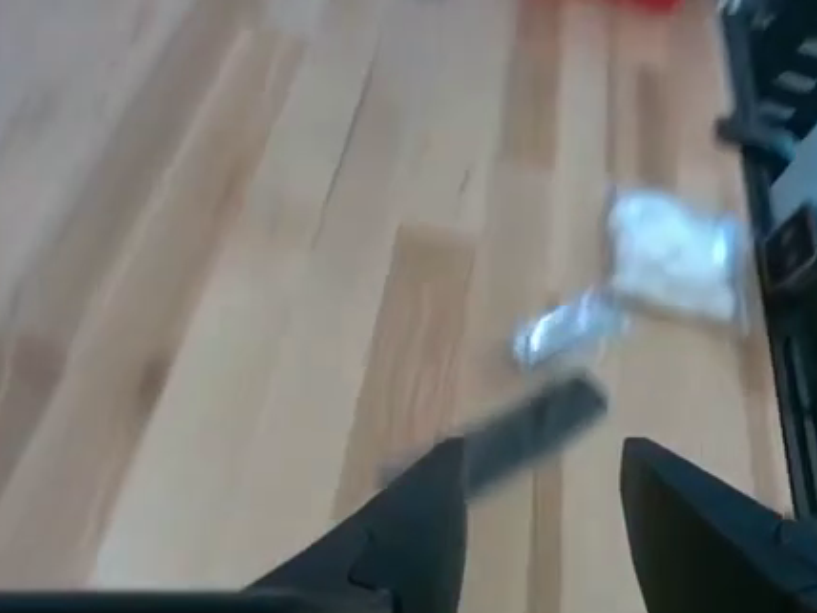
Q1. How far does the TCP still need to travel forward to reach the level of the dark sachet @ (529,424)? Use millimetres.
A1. Roughly 191 mm ahead of the tips.

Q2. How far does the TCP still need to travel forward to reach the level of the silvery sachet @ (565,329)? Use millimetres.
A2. Roughly 240 mm ahead of the tips.

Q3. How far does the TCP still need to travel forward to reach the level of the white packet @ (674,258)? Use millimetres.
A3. Roughly 269 mm ahead of the tips.

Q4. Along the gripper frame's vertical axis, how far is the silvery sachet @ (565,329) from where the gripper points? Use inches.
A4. Go 2.1 in down.

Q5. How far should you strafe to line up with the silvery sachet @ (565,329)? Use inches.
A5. It's 1.1 in right.

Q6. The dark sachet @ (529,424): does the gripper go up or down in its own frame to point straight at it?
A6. Move the gripper down.

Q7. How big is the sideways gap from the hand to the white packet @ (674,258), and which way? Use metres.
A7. About 0.094 m right, I think.

